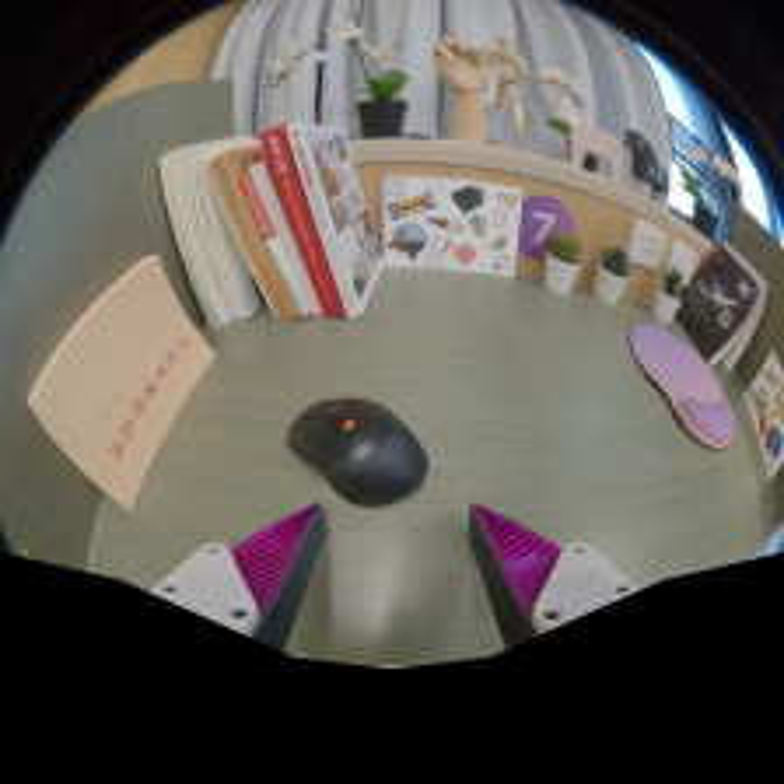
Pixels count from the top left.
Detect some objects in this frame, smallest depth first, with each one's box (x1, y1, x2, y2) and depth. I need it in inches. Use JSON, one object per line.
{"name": "black computer mouse", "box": [287, 399, 427, 508], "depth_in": 7.7}
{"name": "red book", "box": [259, 126, 346, 318], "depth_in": 8.6}
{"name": "white book", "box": [287, 122, 382, 318], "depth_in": 10.9}
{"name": "white book", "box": [248, 161, 322, 315], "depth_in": 11.7}
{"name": "white book", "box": [186, 136, 262, 318], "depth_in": 13.6}
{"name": "white book", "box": [158, 150, 231, 329], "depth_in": 13.6}
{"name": "small potted plant", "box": [595, 245, 630, 304], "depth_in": 14.5}
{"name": "small potted plant", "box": [542, 234, 581, 294], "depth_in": 15.0}
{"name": "purple round sign", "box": [518, 196, 574, 262], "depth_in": 15.0}
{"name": "sticker sheet", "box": [385, 175, 525, 276], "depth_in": 16.1}

